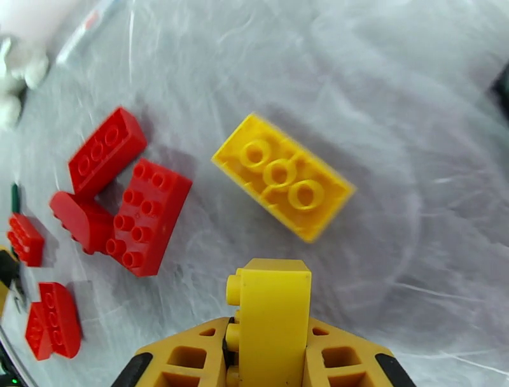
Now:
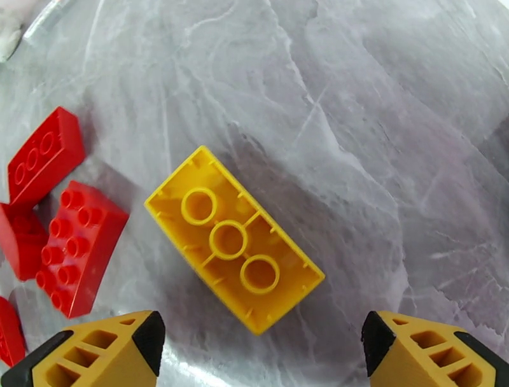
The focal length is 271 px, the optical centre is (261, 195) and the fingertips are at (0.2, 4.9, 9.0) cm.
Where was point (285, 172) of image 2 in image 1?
[311, 131]
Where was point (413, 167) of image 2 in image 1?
[409, 116]
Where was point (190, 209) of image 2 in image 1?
[247, 157]
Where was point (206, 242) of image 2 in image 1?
[261, 180]
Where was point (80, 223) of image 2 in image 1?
[154, 186]
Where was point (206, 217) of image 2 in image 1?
[259, 161]
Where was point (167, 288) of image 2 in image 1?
[230, 232]
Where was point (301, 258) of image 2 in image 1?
[331, 179]
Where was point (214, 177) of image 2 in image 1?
[262, 133]
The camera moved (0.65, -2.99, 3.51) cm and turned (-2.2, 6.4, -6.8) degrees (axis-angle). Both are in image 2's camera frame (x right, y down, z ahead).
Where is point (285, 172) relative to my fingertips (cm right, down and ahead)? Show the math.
Match in image 1: (311, 131)
Lens distortion: small
Corrected for the turn = (311, 131) rotated by (2.2, -6.4, 6.8) degrees = (288, 126)
Shift in y = 126 - 172 = -46 px
Pixels from centre = 126 - 195 = -69 px
Depth = (focal length * move down - pixels from centre * move ahead) / shift = (271 * (-2.99) - (-69) * 3.51) / (-46) = (-810.29 - (-242.19)) / (-46) = -568.1 / (-46) = 12.3 cm
Right of the camera = (x - centre x) * depth / focal length = (285 - 261) * 12.3 / 271 = 1.1 cm
Down from the camera = (y - centre y) * depth / focal length = (172 - 195) * 12.3 / 271 = -1.0 cm
From the fingertips = (right, down, depth) - fingertips = (1.1, -1.0, 12.3) - (0.2, 4.9, 9.0) = (0.9, -5.9, 3.3) cm
Would closing now pinch that exact spot? no
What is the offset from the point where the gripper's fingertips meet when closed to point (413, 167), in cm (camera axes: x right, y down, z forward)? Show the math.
Match in image 1: (409, 116)
Lens distortion: too large to triangulate
Depth by eye: about 11.0 cm
Right of the camera: about 7.1 cm
Down from the camera: about -1.3 cm
From the fingertips = (right, down, depth) - fingertips = (7.1, -1.3, 11.0) - (0.2, 4.9, 9.0) = (6.9, -6.2, 2.0) cm
Would closing now pinch that exact spot? no
